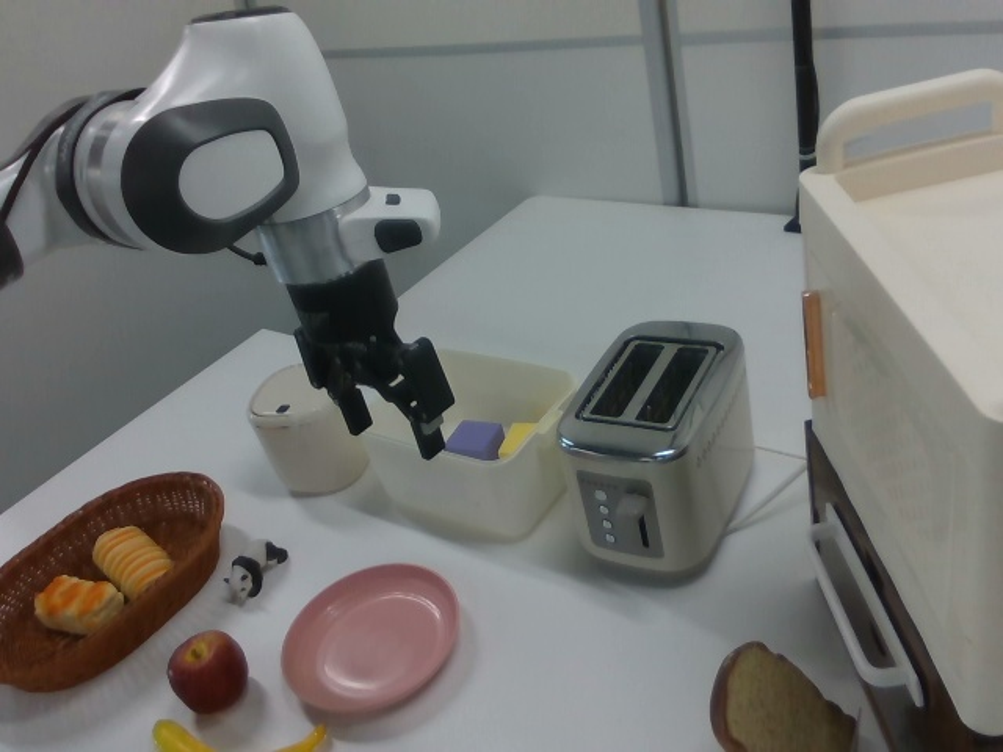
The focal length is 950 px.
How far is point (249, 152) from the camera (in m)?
0.581
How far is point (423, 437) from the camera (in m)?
0.742
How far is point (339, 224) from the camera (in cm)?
65.4
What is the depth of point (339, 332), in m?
0.696
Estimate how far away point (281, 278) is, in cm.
67.9
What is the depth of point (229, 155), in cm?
57.3
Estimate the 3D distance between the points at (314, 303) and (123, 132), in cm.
17.7
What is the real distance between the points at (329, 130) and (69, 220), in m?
0.182
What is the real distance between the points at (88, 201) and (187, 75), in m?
0.100
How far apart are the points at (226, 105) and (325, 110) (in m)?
0.072
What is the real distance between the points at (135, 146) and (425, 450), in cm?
31.2
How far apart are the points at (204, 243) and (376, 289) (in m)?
0.146
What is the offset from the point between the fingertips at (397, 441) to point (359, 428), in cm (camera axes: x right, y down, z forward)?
-3.5, -0.9, 2.5
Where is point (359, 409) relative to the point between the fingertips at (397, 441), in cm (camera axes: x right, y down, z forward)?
-3.4, -2.5, 2.1
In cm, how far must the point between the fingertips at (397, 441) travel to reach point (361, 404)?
4.9
